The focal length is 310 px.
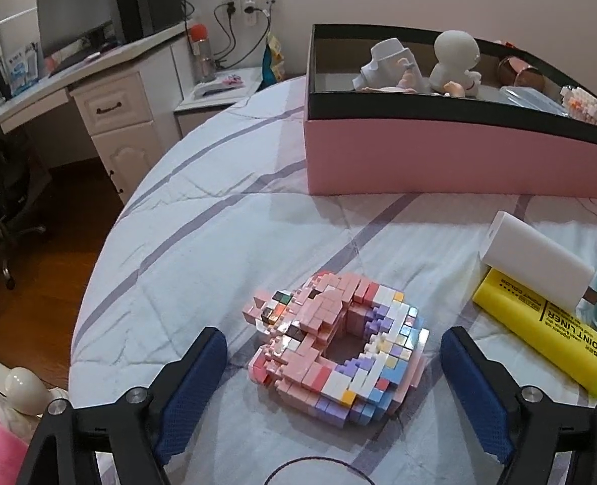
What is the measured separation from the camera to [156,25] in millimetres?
822

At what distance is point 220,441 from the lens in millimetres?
86

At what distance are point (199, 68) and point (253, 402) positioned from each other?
4.356 feet

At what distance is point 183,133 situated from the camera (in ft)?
3.50

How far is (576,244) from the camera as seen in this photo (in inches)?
5.01

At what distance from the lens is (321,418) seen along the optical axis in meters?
0.09

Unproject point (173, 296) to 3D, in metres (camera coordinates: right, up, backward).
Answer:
(-0.055, -0.023, -0.128)

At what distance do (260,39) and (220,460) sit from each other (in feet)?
4.56

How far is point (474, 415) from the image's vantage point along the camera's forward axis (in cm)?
7.1

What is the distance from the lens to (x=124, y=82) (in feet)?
2.49

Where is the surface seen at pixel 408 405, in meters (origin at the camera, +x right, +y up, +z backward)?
(0.036, -0.056, -0.090)

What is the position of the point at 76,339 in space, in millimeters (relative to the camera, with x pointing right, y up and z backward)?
(-109, -45, -117)

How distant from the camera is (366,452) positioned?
0.265 feet

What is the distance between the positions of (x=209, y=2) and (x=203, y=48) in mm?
231

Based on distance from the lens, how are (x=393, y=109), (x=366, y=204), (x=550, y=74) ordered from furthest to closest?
(x=550, y=74), (x=366, y=204), (x=393, y=109)

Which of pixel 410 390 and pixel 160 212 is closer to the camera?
pixel 410 390

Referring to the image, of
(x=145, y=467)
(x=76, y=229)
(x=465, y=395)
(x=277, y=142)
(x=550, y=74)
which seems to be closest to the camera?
(x=145, y=467)

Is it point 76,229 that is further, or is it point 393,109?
point 76,229

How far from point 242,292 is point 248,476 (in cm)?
7.3

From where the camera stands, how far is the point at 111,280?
13.8 cm

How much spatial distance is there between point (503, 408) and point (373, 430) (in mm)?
44

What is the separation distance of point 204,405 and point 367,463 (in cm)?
5.6
